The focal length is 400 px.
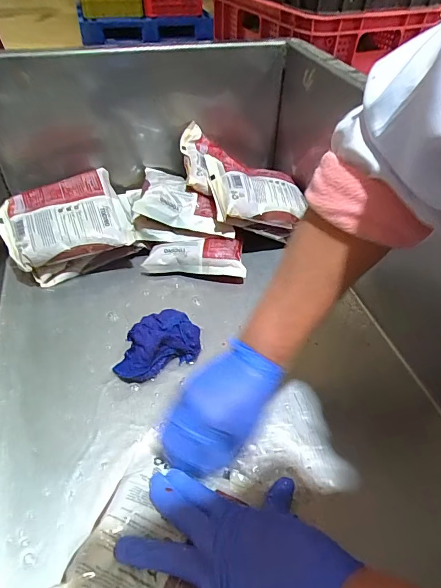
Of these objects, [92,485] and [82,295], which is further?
[82,295]

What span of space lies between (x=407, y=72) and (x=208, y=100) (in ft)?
1.878

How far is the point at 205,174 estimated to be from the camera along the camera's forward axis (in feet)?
1.961

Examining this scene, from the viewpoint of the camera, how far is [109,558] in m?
0.296

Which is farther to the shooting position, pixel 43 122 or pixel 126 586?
pixel 43 122

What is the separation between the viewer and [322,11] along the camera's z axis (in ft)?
2.380

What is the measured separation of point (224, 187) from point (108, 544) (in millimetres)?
442

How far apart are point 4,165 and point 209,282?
1.190 ft

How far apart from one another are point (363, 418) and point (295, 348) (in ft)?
1.022

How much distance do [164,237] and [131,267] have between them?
0.067 meters

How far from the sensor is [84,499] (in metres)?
0.356

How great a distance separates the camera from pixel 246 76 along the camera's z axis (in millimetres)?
632

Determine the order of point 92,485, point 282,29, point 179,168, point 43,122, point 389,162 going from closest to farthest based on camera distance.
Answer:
1. point 389,162
2. point 92,485
3. point 43,122
4. point 179,168
5. point 282,29

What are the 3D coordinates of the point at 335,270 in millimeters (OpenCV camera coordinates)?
(93, -19, 320)

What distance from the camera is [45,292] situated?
0.536 metres

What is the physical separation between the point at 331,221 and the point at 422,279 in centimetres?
32.0

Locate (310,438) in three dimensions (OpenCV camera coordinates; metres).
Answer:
(0.091, 0.146, 0.400)

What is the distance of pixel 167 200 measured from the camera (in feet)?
1.868

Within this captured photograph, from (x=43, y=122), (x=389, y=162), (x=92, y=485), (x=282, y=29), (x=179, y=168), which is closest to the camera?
(x=389, y=162)

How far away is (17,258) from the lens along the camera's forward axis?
0.511 m

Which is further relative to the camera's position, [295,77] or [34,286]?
[295,77]

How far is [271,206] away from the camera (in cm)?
55.8

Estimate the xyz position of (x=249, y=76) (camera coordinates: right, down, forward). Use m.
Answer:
(0.047, -0.348, 0.634)
